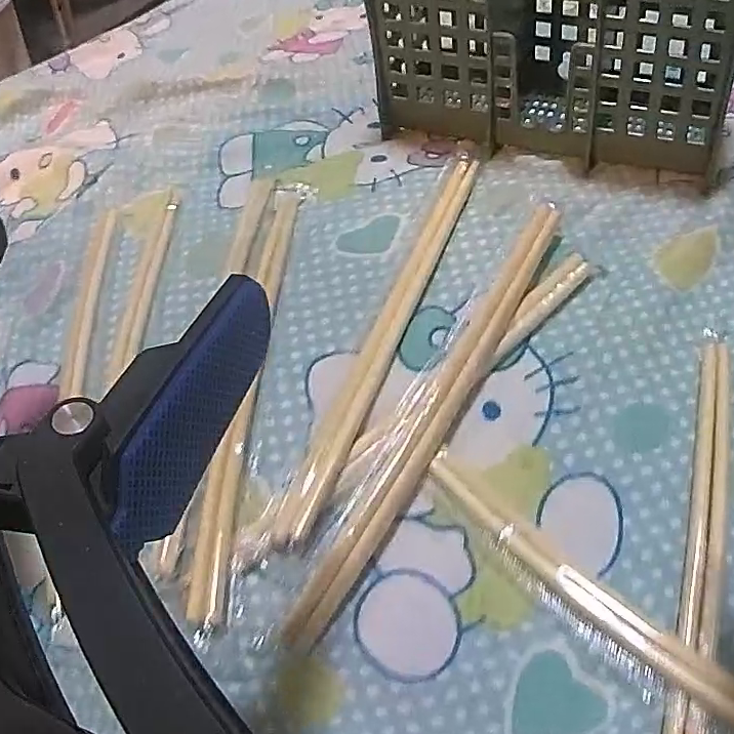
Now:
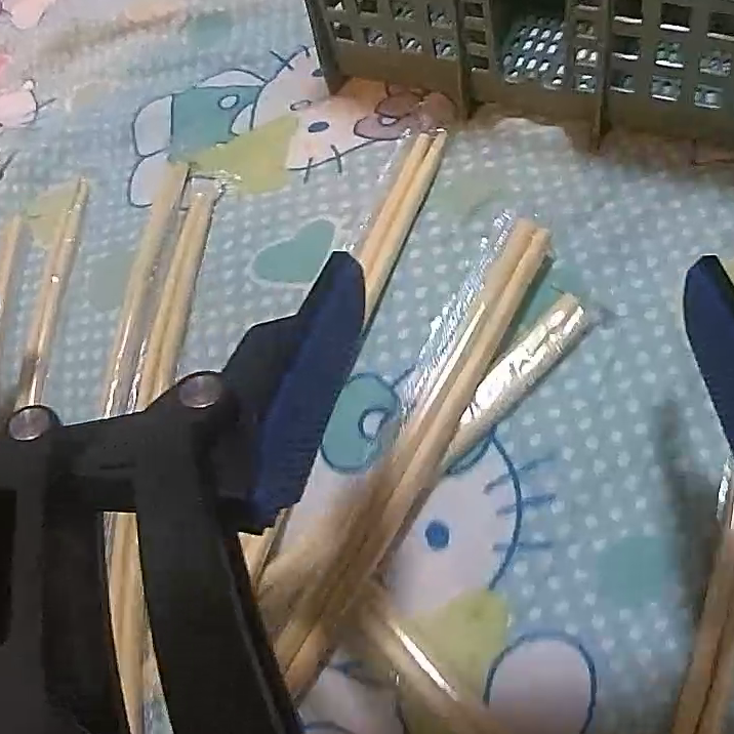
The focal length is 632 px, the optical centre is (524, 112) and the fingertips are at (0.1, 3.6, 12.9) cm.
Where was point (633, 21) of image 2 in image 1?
[613, 76]
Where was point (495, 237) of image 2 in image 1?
[520, 222]
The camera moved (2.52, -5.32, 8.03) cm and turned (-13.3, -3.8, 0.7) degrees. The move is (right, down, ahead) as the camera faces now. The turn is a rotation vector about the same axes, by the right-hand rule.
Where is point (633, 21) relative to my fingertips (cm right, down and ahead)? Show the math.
Match in image 1: (613, 76)
Lens distortion: small
With the camera's turn undone = (613, 76) rotated by (13.3, 3.8, -0.7) degrees = (660, -79)
Parallax in y = -79 - 21 = -100 px
Pixels from centre = -79 - 112 = -191 px
Depth = (focal length × move down - pixels from centre × move ahead) / parallax = (632 × (-5.32) - (-191) × 8.03) / (-100) = (-3362.24 - (-1533.73)) / (-100) = -1828.51 / (-100) = 18.3 cm
Right of the camera = (x - centre x) × depth / focal length = (633 - 524) × 18.3 / 632 = 3.2 cm
Down from the camera = (y - centre y) × depth / focal length = (21 - 112) × 18.3 / 632 = -2.6 cm
Offset = (right, down, depth) - fingertips = (3.2, -2.6, 18.3) - (0.1, 3.6, 12.9) = (3.1, -6.2, 5.4) cm
Between the fingers? no
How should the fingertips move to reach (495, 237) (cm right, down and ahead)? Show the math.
Match in image 1: (520, 222)
Lens distortion: small
With the camera's turn undone = (520, 222) rotated by (13.3, 3.8, -0.7) degrees = (562, 74)
Parallax in y = 74 - 237 = -163 px
Pixels from centre = 74 - 112 = -38 px
Depth = (focal length × move down - pixels from centre × move ahead) / parallax = (632 × (-5.32) - (-38) × 8.03) / (-163) = (-3362.24 - (-305.14)) / (-163) = -3057.1 / (-163) = 18.8 cm
Right of the camera = (x - centre x) × depth / focal length = (495 - 524) × 18.8 / 632 = -0.9 cm
Down from the camera = (y - centre y) × depth / focal length = (237 - 112) × 18.8 / 632 = 3.7 cm
Offset = (right, down, depth) - fingertips = (-0.9, 3.7, 18.8) - (0.1, 3.6, 12.9) = (-1.0, 0.1, 5.9) cm
Between the fingers? no
